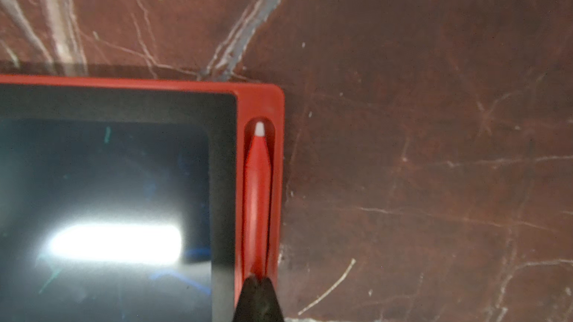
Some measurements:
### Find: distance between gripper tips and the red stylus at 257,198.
3.6 centimetres

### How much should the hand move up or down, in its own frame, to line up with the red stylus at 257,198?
up by 3.5 centimetres

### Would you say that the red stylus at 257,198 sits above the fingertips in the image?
yes

